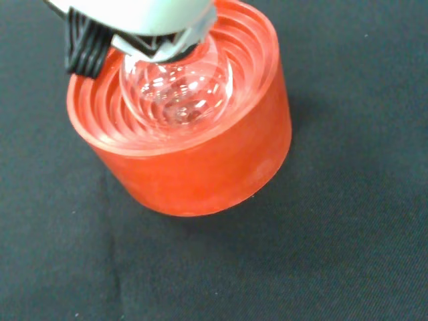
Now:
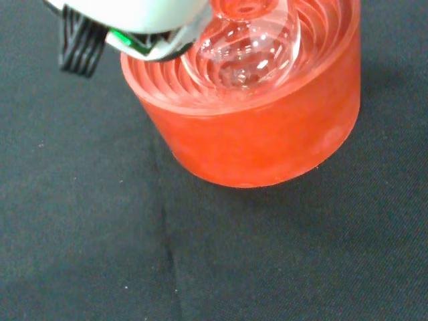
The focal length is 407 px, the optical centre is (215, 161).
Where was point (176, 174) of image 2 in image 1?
[126, 205]
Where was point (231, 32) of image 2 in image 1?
[170, 74]
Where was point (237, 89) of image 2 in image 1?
[180, 126]
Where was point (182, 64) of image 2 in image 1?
[126, 106]
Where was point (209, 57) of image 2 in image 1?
[149, 99]
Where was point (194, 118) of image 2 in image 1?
[133, 159]
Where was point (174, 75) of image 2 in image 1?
[120, 114]
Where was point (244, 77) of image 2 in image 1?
[185, 114]
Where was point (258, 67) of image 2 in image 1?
[197, 105]
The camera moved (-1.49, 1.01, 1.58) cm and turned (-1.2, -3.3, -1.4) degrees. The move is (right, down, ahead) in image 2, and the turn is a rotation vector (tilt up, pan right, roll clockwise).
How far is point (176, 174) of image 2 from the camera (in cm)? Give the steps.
Same point in image 1: (126, 205)
Lens distortion: small
Without the rotation = (126, 205) rotated by (1.2, 3.3, 1.4) degrees = (150, 194)
Disparity in x = 150 - 176 = -26 px
Pixels from centre = 150 - 215 = -65 px
Depth = (focal length * move right - pixels from centre * move ahead) / disparity = (407 * (-1.49) - (-65) * 1.58) / (-26) = (-606.43 - (-102.7)) / (-26) = -503.73 / (-26) = 19.4 cm
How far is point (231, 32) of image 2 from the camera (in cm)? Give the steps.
Same point in image 1: (170, 74)
Lens distortion: small
Without the rotation = (170, 74) rotated by (1.2, 3.3, 1.4) degrees = (196, 65)
Disparity in x = 196 - 231 = -35 px
Pixels from centre = 196 - 215 = -19 px
Depth = (focal length * move right - pixels from centre * move ahead) / disparity = (407 * (-1.49) - (-19) * 1.58) / (-35) = (-606.43 - (-30.02)) / (-35) = -576.41 / (-35) = 16.5 cm
